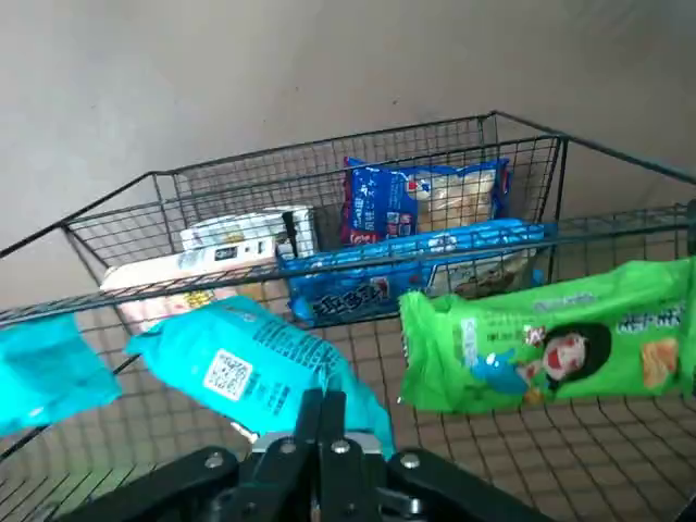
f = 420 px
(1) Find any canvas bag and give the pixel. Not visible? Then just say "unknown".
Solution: unknown
(2) How far from the spot at [277, 395] is the chips bag near [251, 364], in cm? Not visible? Then just say "unknown".
Solution: 1.6cm
(3) How far from the camera would you say the spot at [422, 188] is, in cm?
Solution: 47.1cm
